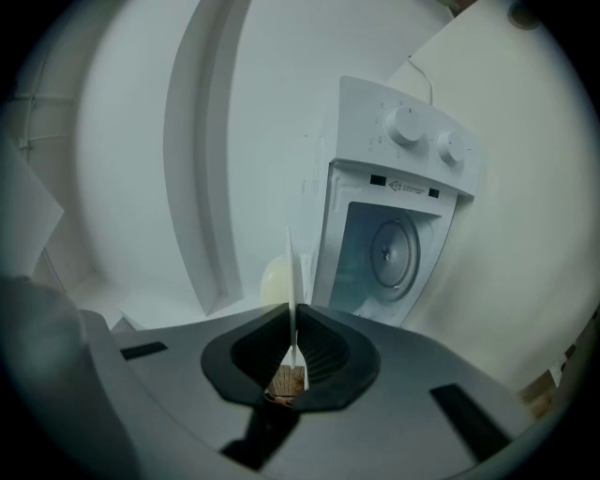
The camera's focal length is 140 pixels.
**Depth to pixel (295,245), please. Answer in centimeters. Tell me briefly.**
Pixel (295,245) is at a depth of 57.7 cm.

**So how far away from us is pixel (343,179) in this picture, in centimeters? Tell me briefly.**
The distance between the lens and pixel (343,179) is 16.4 cm.

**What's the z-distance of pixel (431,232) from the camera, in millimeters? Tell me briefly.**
Looking through the camera, pixel (431,232) is about 200 mm away.

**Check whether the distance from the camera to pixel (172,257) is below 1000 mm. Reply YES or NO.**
YES.

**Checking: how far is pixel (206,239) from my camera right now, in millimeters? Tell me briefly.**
From the lens, pixel (206,239) is about 586 mm away.

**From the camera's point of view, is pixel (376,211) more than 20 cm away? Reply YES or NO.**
YES.

